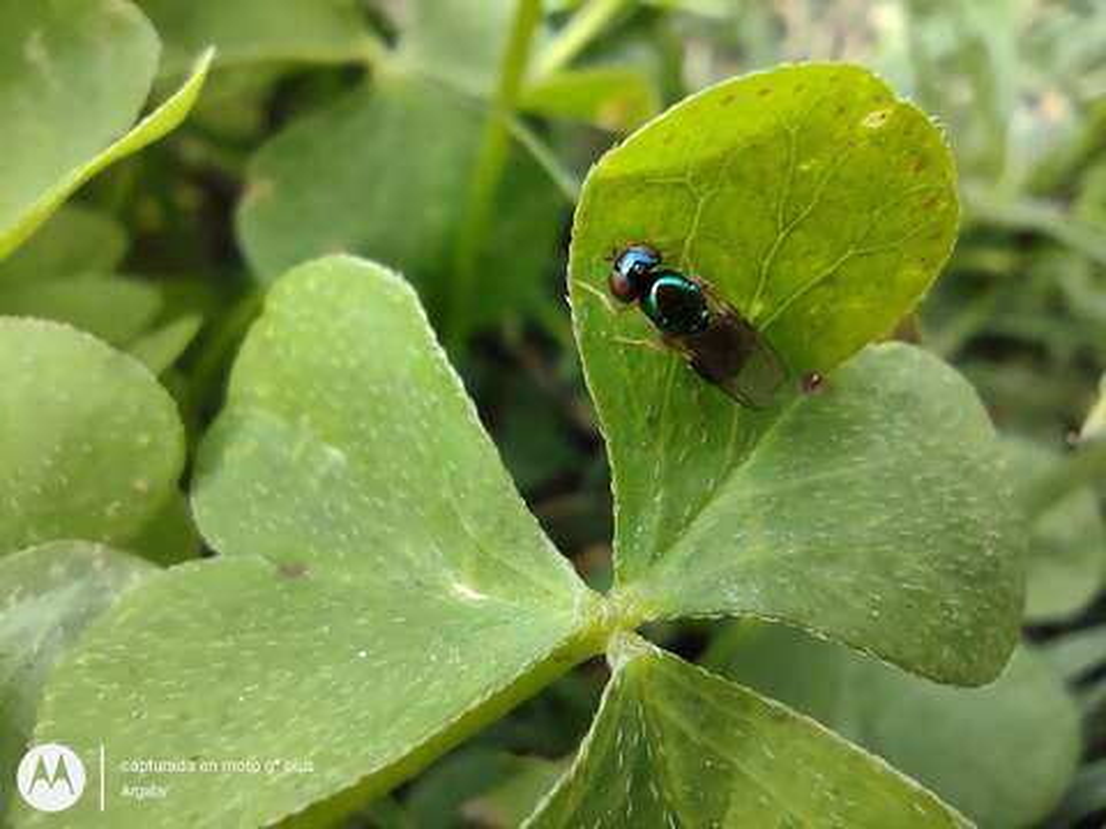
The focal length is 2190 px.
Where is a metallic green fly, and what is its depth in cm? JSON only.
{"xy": [701, 328], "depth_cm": 4.8}
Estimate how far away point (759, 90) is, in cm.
4.4
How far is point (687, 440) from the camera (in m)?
0.049
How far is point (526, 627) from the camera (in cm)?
4.6
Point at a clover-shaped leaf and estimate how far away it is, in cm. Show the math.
Position in the image: (812, 461)
Edge pixels: (724, 84), (872, 650)
Size in the image = √((872 - 724)² + (650 - 84)²) = 585 px
Actual size ≈ 1.3 cm
Depth = focal length × actual size / size in the image = 2190 × 1.3 / 585 = 4.9 cm
